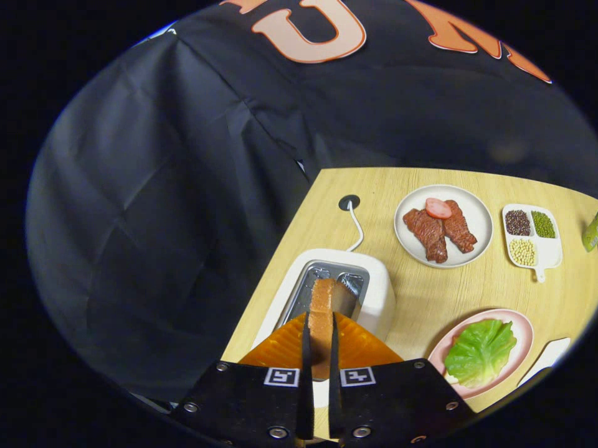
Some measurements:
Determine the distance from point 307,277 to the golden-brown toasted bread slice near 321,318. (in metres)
0.098
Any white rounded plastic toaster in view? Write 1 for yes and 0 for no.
1
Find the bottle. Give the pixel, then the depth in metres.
can't see any bottle
